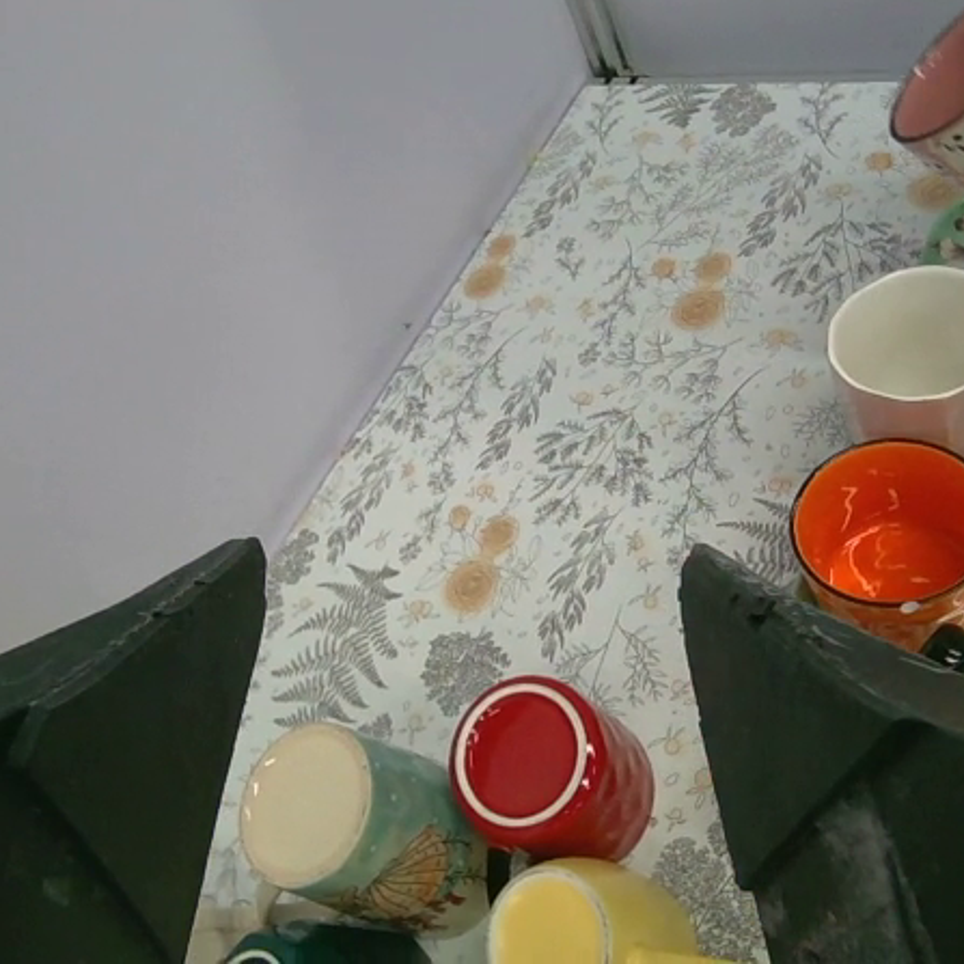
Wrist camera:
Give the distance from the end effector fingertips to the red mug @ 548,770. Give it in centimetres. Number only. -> 28.6
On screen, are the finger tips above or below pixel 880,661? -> above
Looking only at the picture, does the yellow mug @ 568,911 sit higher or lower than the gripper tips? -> lower
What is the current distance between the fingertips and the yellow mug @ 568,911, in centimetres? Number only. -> 26.5
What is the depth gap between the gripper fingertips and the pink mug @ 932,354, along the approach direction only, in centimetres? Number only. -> 24.1
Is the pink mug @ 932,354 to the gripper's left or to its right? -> right
